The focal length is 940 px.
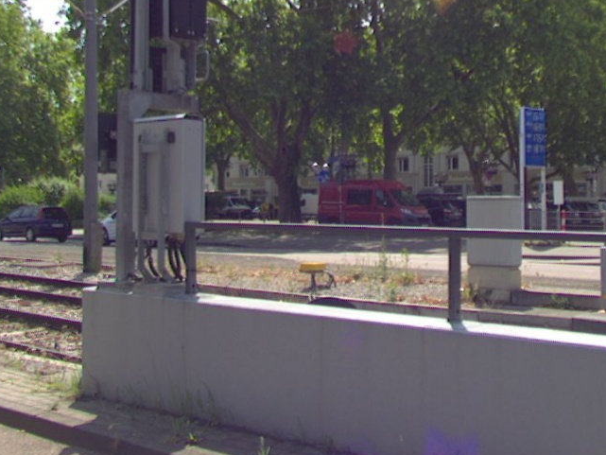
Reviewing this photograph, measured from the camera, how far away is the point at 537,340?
12068 millimetres

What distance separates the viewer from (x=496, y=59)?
145 ft

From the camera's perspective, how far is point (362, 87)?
42802 mm

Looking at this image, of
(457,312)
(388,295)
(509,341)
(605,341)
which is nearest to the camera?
(605,341)

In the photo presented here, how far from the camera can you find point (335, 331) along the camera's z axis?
13287 millimetres

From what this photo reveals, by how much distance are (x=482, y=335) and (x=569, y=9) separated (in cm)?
3595

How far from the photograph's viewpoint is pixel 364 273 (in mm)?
15240

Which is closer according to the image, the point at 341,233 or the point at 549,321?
the point at 341,233

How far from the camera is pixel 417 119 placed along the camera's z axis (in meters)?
47.2

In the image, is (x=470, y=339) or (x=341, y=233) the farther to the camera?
(x=470, y=339)

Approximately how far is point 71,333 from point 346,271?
509cm

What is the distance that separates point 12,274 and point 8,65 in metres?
60.0

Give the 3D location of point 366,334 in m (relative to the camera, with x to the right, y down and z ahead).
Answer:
(0.87, 1.41, 12.98)

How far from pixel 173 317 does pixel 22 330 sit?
247 centimetres

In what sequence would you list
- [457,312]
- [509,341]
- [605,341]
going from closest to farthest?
[605,341] → [509,341] → [457,312]

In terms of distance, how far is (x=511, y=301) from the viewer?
13.3 m

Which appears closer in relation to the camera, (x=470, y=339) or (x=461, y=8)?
(x=470, y=339)

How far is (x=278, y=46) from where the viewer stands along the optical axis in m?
37.6

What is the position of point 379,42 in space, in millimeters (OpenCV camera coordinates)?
(4311, -10093, 52120)

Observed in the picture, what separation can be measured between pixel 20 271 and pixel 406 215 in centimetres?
2208

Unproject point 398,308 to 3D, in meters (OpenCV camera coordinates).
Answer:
(1.39, 1.13, 13.63)

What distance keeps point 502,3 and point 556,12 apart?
2536 mm

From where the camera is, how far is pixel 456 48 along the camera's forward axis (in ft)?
149
